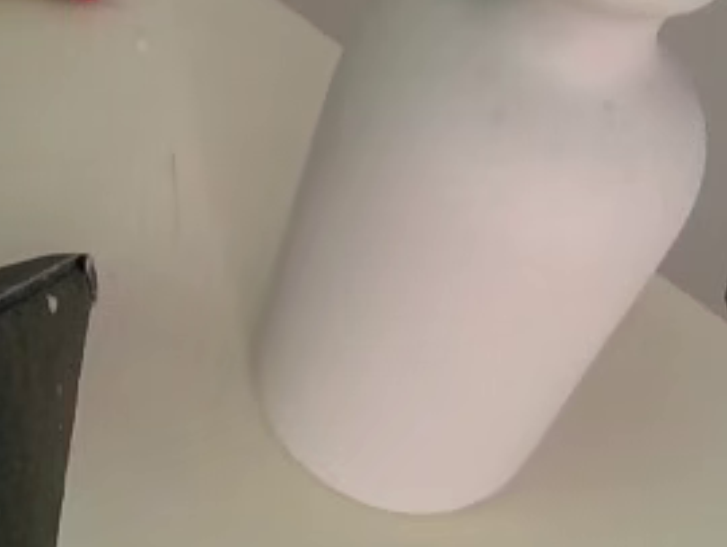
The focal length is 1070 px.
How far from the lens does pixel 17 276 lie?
0.091 m

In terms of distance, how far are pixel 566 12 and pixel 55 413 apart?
0.124 metres

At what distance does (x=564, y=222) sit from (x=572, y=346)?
0.041 metres

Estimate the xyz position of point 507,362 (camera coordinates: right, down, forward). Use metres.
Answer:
(0.030, 0.018, 0.226)

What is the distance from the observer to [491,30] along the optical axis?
19.3 cm

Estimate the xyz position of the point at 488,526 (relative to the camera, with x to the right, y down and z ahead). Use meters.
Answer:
(0.031, 0.062, 0.271)

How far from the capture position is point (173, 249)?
0.986ft

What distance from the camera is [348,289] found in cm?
22.8

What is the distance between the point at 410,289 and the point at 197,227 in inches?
4.33

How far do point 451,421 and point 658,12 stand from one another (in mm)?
103

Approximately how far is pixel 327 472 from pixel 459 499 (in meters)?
0.033

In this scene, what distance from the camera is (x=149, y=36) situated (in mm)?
362

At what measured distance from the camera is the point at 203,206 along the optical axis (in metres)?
0.314

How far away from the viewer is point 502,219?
0.199 m

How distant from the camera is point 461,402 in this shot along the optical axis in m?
0.236

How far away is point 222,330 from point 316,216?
66 mm

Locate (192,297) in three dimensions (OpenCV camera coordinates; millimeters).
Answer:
(-47, 6, 291)

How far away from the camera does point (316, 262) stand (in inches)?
9.26
